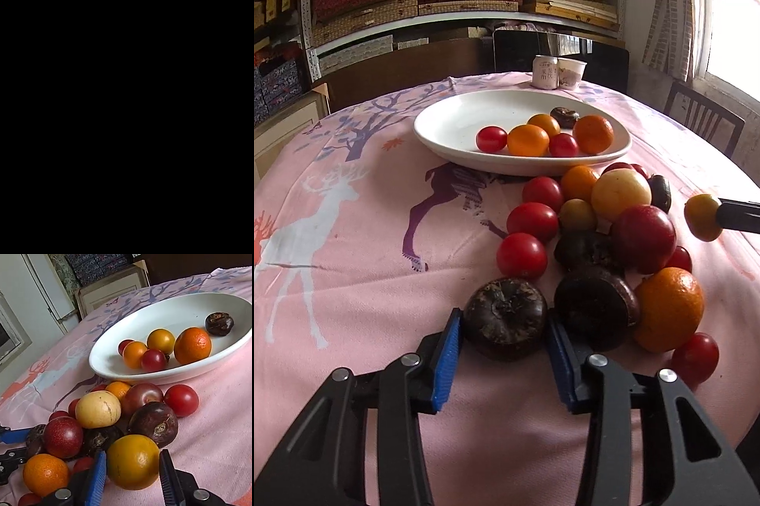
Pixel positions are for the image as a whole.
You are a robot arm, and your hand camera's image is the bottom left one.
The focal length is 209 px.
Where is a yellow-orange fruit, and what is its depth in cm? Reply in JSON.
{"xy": [133, 461], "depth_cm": 12.3}
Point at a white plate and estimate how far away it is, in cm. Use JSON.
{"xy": [249, 331], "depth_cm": 18.9}
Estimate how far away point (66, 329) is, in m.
1.554
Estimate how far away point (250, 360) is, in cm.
20.8
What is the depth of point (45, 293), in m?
1.342
